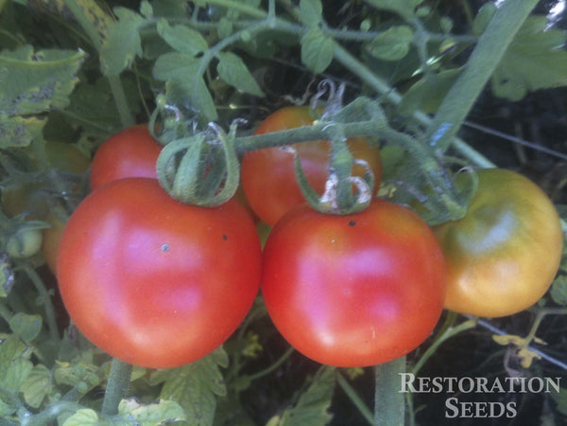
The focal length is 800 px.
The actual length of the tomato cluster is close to 165mm.
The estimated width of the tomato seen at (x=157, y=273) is 66mm.
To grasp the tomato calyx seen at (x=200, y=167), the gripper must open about 27mm.
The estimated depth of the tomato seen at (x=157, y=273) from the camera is 255mm.
